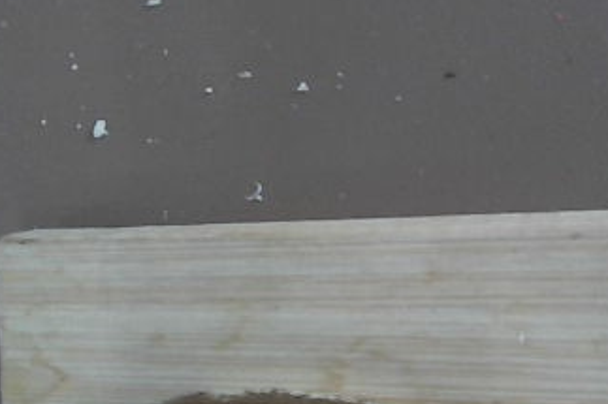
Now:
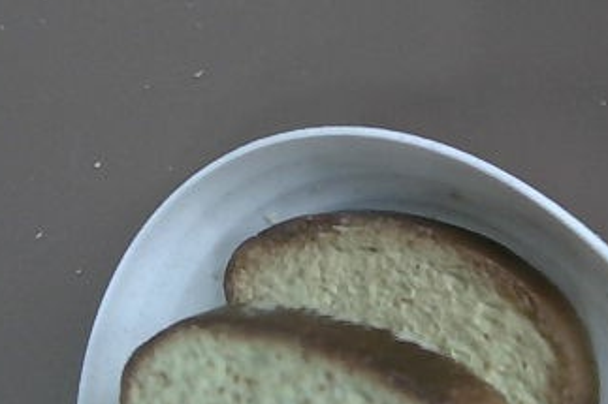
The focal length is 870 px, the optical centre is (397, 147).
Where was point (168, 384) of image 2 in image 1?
moved
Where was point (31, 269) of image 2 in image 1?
out of view
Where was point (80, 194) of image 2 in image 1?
out of view
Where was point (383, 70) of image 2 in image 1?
out of view
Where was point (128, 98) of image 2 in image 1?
out of view
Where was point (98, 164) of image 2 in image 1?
out of view
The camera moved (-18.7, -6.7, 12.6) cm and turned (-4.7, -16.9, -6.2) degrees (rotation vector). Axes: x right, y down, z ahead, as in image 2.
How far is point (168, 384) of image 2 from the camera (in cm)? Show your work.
Same point in image 1: it moved, so can't triangulate
Depth by eye ~ 19.3 cm
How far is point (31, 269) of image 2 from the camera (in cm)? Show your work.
Same point in image 1: out of view, so can't triangulate
Depth by eye ~ 32.0 cm
